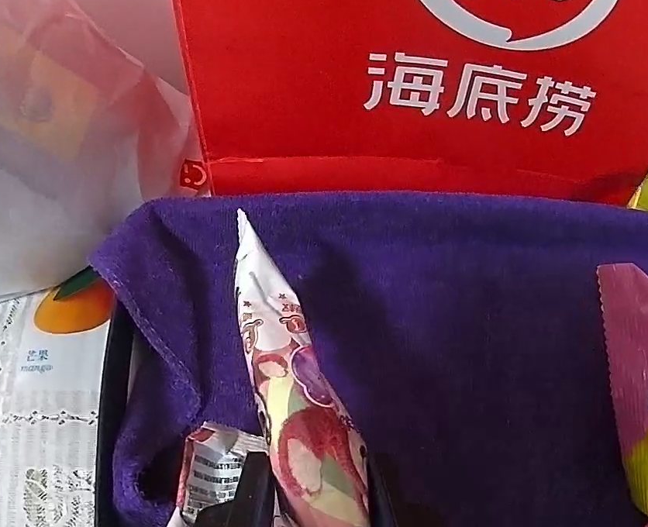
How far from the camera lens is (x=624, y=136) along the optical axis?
0.182 metres

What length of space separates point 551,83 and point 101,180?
188mm

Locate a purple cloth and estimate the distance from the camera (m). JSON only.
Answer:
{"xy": [480, 350], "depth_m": 0.200}

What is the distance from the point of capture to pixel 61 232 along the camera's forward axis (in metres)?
0.182

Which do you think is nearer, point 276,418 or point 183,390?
point 276,418

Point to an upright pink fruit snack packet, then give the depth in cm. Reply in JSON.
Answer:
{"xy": [294, 397], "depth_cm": 10.7}

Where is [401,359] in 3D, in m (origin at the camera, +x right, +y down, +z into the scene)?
(0.032, 0.040, 0.195)

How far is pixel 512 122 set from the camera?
182 mm

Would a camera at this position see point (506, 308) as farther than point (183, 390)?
Yes

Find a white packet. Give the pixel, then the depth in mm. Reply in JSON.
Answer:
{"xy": [208, 482], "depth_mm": 139}

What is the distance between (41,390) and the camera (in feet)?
0.588

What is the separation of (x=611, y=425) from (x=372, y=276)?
133 mm

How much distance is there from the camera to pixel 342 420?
10.8 centimetres

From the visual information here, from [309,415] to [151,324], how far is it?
0.098m

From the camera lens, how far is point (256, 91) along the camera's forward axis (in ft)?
0.558

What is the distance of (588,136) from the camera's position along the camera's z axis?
0.184 metres

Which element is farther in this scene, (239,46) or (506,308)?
(506,308)

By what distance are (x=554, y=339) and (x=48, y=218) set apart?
9.08 inches

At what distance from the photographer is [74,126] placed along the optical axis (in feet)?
0.547

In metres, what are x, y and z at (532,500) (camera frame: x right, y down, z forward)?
(0.085, 0.092, 0.161)
